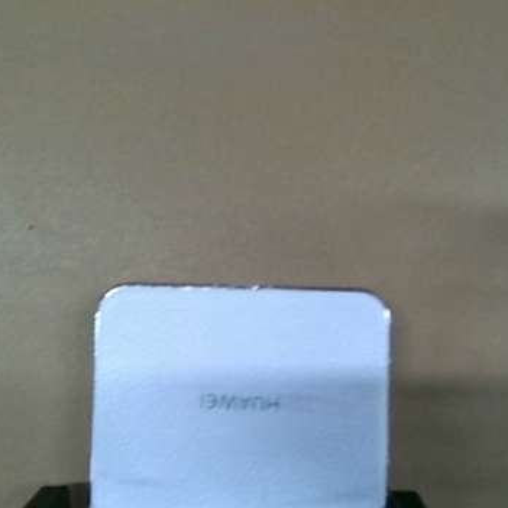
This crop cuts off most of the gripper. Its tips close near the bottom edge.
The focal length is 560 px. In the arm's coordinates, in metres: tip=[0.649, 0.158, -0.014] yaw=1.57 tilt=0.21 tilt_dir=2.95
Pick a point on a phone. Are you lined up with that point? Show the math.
Phone: at (238, 459)
Spot straight below the gripper: (236, 505)
Offset right in the picture: about 0.001 m
Offset up in the picture: about 0.018 m
Picture right, in the arm's axes = (cos(yaw), sin(yaw)) = (cos(1.57), sin(1.57)) = (0.001, 1.000)
Picture up, in the arm's axes = (-sin(yaw), cos(yaw)) = (-1.000, 0.001)
Move = offset right * picture right + offset up * picture up = 0.001 * (0.001, 1.000) + 0.018 * (-1.000, 0.001) = (-0.018, 0.001) m
Target = tip + move = (0.649, 0.158) + (-0.018, 0.001) = (0.631, 0.159) m
Distance to move = sqrt((-0.018)^2 + 0.001^2) = 0.018 m
Lined up (within 0.02 m)? 0.018 < 0.02, so yes
